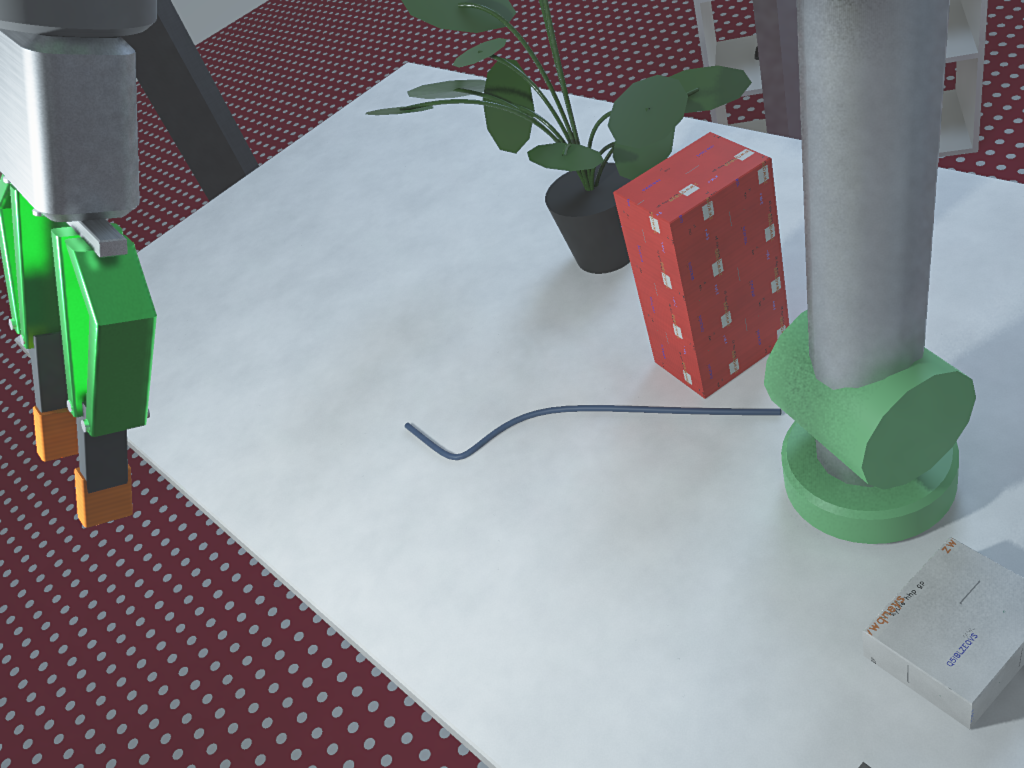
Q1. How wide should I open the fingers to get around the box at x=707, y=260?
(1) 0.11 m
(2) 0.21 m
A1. 1

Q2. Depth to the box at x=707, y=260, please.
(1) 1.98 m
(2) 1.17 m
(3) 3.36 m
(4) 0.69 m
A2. 4

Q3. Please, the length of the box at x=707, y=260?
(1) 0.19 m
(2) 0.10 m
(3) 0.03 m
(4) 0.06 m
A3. 1

